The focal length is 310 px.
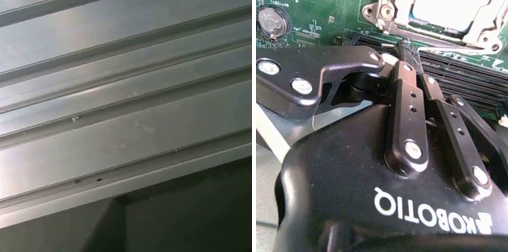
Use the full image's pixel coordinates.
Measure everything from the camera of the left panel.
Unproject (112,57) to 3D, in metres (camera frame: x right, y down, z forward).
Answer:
(-0.009, -0.045, 0.210)

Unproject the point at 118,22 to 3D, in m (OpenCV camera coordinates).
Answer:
(-0.005, -0.069, 0.213)

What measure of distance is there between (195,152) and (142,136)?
37mm

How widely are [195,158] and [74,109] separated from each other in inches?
3.38

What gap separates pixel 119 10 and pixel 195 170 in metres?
0.12

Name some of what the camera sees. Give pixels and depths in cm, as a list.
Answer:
- desk [115, 113]: 20.7 cm

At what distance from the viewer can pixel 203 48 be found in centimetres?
21.1

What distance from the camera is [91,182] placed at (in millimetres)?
204

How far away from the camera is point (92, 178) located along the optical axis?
0.669 ft

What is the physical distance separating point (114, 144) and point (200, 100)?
0.06m

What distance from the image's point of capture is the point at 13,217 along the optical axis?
0.659 feet

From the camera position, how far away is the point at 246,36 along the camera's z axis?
0.21 metres

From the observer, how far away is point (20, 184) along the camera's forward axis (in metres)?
0.20

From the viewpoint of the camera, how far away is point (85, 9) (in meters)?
0.21

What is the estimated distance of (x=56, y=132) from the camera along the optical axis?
20.5cm
